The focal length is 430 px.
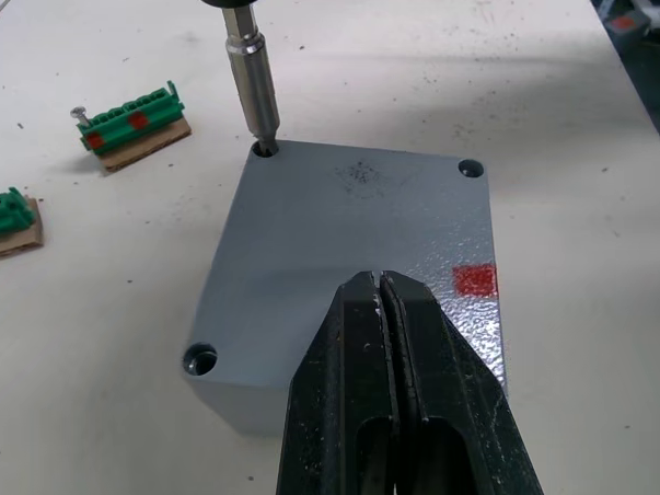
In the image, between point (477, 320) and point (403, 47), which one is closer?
point (477, 320)

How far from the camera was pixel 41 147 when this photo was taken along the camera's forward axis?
0.673 ft

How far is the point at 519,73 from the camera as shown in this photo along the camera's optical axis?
0.24 meters

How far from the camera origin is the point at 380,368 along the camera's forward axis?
0.210 ft

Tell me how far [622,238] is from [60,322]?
224mm

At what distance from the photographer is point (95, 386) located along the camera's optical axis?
0.14 m

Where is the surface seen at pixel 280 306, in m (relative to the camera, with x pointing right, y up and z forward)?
(-0.012, -0.014, 0.102)

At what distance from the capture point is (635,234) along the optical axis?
7.10 inches

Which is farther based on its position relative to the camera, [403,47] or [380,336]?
[403,47]

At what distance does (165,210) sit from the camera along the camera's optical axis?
184 mm

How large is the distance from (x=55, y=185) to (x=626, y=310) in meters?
0.24

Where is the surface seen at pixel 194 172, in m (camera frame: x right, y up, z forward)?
(-0.062, 0.034, 0.197)

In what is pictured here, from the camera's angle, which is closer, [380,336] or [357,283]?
[380,336]

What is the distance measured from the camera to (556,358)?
148mm

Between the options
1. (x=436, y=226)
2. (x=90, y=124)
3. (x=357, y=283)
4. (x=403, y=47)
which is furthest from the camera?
(x=403, y=47)

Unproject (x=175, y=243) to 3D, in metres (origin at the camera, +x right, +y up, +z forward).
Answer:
(-0.062, 0.002, 0.174)

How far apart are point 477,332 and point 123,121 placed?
17.6cm

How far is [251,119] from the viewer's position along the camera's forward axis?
0.12 metres

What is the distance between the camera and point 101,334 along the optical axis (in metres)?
0.15

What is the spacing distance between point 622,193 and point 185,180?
0.20 meters

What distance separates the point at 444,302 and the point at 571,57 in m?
0.23

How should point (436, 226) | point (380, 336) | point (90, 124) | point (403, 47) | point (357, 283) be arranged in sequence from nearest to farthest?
point (380, 336)
point (357, 283)
point (436, 226)
point (90, 124)
point (403, 47)

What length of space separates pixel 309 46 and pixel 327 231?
178 millimetres
